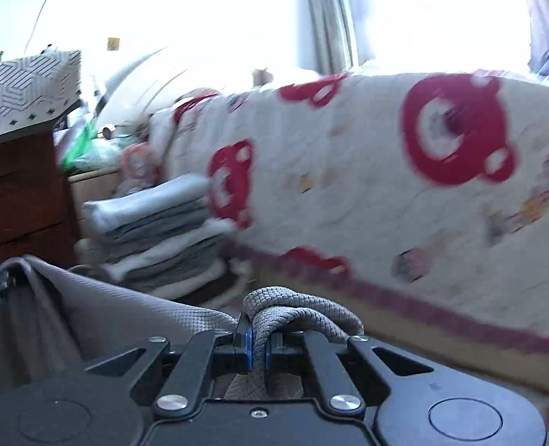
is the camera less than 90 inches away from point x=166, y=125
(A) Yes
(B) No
(A) Yes
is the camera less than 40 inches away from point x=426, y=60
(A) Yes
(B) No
(B) No
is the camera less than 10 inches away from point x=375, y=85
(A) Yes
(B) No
(B) No
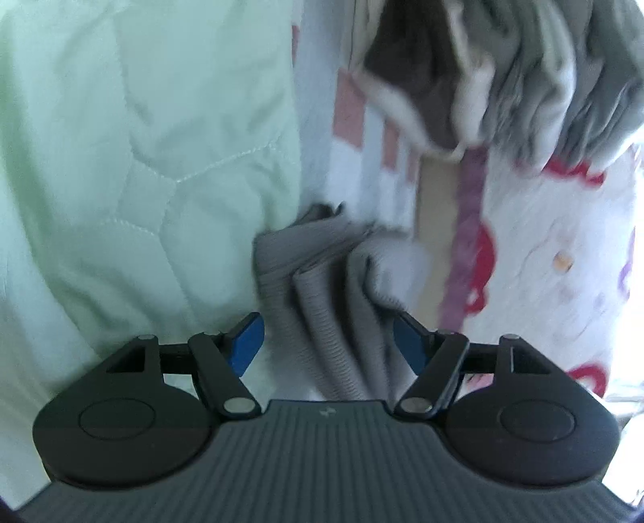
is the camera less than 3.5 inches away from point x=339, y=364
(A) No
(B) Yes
(A) No
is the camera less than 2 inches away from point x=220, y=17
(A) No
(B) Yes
(A) No
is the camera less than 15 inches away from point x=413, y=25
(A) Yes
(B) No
(A) Yes
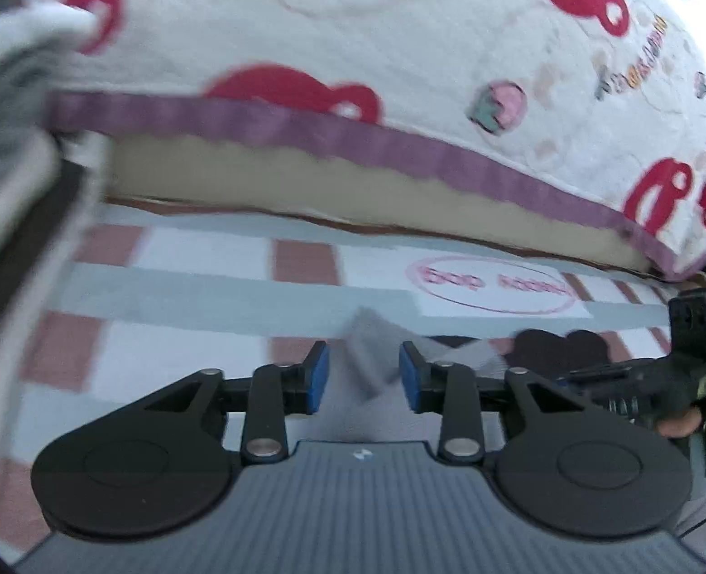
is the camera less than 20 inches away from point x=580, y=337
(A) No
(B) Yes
(B) Yes
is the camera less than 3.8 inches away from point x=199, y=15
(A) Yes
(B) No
(B) No
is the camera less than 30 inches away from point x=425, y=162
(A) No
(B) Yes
(B) Yes
